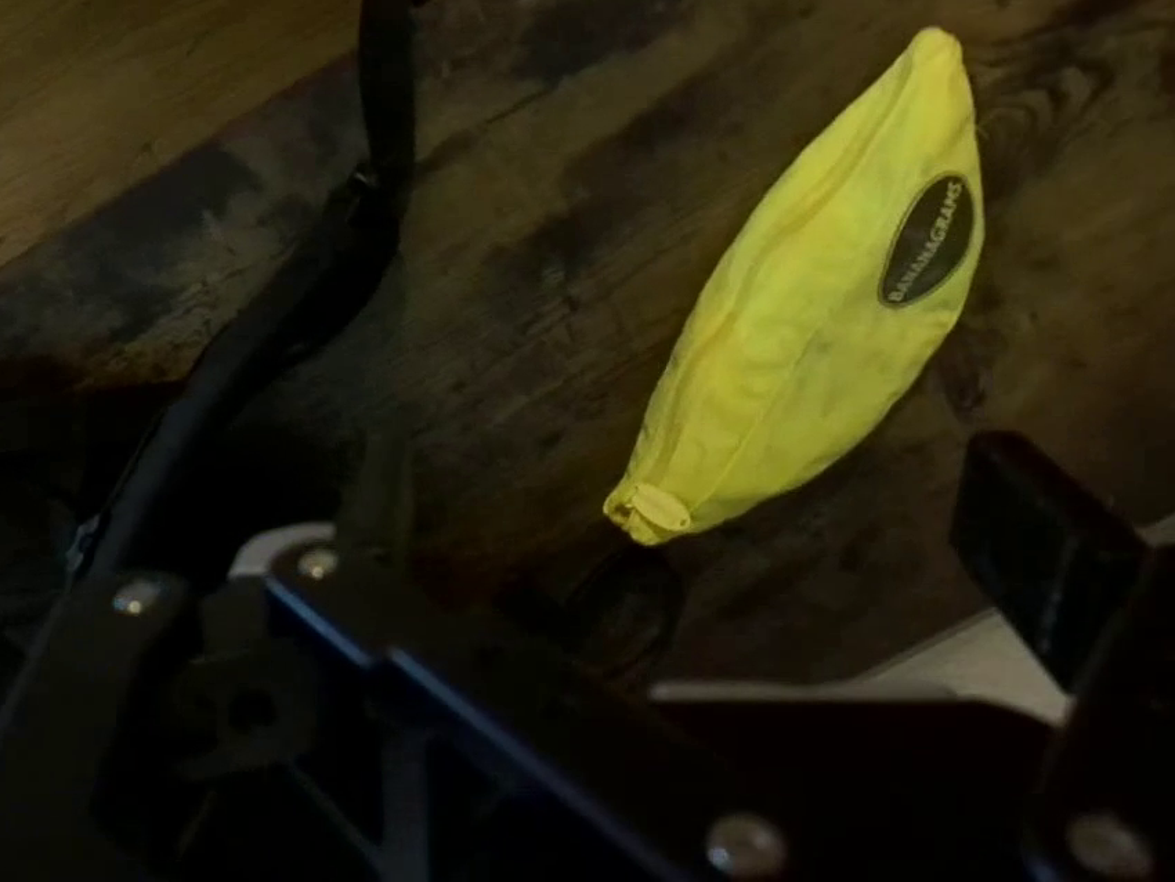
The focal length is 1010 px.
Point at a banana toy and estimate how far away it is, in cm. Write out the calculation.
Location: (809, 314)
Opposite edges: (653, 545), (974, 101)
Span in pixels = sqrt((974 - 653)^2 + (545 - 101)^2) = 548 px
Actual span ≈ 19.9 cm
Distance = focal length * actual span / span in pixels = 1010 * 19.9 / 548 = 36.7 cm
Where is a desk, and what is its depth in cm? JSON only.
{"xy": [546, 343], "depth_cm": 42.2}
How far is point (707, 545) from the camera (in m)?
0.448
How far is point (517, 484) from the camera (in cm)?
43.8
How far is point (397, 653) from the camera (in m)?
0.092
